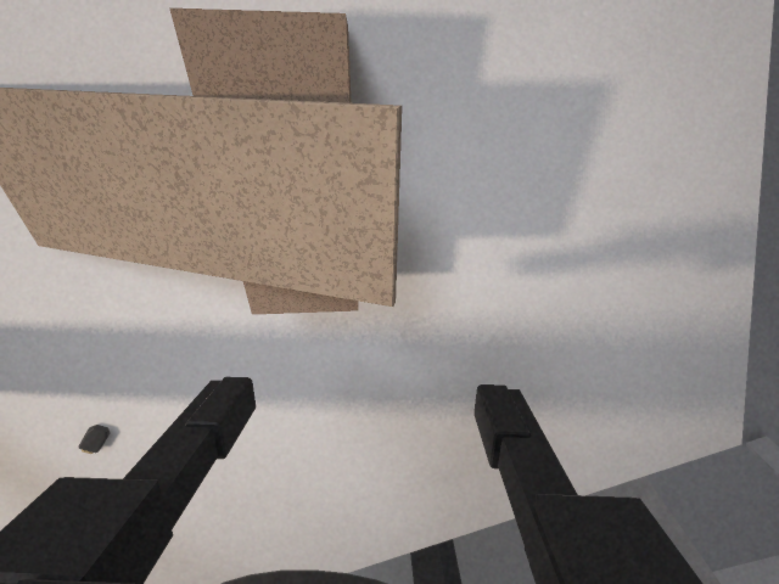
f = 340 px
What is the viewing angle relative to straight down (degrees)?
34

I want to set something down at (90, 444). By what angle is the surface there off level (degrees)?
3

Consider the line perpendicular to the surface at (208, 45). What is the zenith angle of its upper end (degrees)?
0

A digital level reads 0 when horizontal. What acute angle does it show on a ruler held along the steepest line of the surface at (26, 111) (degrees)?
20

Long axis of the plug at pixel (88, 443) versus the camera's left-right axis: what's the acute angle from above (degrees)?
51

